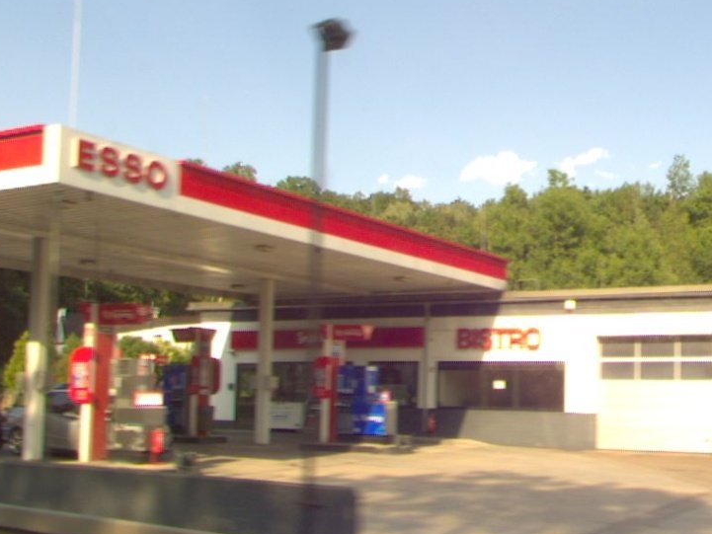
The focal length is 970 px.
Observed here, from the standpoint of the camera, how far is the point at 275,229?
67.9 feet

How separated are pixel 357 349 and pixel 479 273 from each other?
19.6ft

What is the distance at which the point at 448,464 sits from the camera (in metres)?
22.3

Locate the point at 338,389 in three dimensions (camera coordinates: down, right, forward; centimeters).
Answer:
(312, -40, 2606)

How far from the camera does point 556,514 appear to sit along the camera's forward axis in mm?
14389

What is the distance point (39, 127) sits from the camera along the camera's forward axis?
17023mm

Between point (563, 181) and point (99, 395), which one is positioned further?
point (563, 181)

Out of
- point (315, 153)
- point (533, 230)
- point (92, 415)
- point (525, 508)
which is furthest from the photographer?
point (533, 230)

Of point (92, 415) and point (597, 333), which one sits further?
point (597, 333)

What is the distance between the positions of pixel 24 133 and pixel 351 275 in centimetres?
1198

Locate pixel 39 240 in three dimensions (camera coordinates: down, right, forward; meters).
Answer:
(-0.50, -6.59, 22.50)

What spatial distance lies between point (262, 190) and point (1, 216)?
5103 mm

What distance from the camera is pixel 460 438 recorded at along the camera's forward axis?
29.0m

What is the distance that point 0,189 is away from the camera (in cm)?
1756

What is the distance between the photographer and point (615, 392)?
26605 millimetres

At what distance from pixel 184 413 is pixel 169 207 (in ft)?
38.8

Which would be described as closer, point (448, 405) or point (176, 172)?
point (176, 172)

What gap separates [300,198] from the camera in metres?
21.3

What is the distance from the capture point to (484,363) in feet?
94.8

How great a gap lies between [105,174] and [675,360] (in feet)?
51.8

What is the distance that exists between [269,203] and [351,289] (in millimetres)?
10409

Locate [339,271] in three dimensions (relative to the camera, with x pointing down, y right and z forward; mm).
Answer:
(156, -378, 27197)

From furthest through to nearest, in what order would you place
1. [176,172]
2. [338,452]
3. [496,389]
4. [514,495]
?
[496,389] > [338,452] > [176,172] > [514,495]
